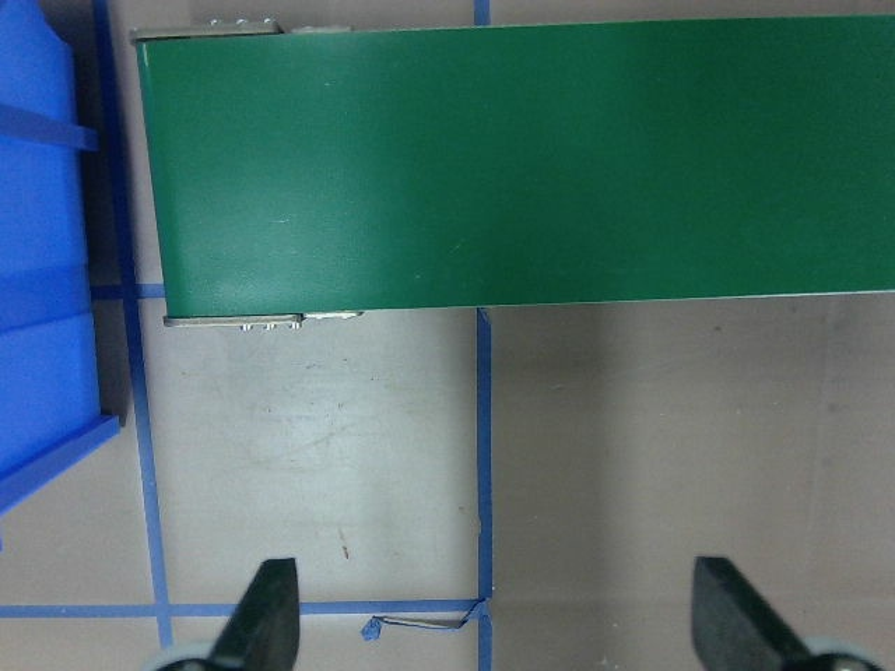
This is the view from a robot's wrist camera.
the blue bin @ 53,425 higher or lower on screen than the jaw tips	Higher.
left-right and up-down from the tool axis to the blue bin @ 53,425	Left: 25.4 centimeters, down: 2.2 centimeters.
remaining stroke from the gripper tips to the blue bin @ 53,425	22.8 centimeters.
